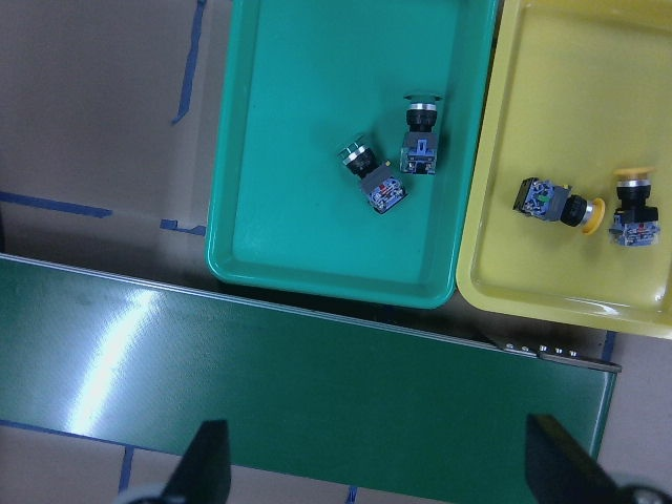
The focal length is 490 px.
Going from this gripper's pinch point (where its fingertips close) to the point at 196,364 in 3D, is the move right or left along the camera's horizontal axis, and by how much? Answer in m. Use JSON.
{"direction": "left", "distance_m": 0.140}

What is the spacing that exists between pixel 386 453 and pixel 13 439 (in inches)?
15.85

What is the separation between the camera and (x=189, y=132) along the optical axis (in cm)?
50.0

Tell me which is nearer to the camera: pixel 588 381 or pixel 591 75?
pixel 588 381

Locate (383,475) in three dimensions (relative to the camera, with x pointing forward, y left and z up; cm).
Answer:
(45.0, -4.2, -20.6)

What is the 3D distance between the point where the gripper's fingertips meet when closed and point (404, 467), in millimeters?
326

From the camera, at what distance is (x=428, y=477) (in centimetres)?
45.0

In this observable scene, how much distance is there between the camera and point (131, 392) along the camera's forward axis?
44.6cm

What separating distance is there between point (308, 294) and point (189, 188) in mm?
164

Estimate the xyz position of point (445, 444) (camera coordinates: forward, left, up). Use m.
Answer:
(0.449, -0.099, -0.177)

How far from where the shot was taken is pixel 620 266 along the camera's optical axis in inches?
20.02

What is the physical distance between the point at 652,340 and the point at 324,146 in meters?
0.400

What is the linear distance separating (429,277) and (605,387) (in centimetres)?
18.8

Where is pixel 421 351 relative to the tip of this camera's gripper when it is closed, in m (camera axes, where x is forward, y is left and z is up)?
(0.282, -0.064, -0.032)

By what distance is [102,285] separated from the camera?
439 mm

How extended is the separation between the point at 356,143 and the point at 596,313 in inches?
11.56

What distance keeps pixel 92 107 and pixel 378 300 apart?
1.151 ft

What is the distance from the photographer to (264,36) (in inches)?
19.25

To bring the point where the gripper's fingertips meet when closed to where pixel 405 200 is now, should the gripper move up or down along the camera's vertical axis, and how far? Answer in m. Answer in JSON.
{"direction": "up", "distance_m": 0.111}

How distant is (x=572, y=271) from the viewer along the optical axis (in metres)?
0.509

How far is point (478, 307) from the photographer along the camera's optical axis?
0.482m

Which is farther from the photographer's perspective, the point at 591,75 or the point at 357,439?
the point at 591,75

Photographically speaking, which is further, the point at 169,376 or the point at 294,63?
the point at 294,63

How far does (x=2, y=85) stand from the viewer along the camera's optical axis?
0.497m

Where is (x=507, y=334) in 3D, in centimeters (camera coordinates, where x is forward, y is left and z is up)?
(51.5, -17.9, -8.7)
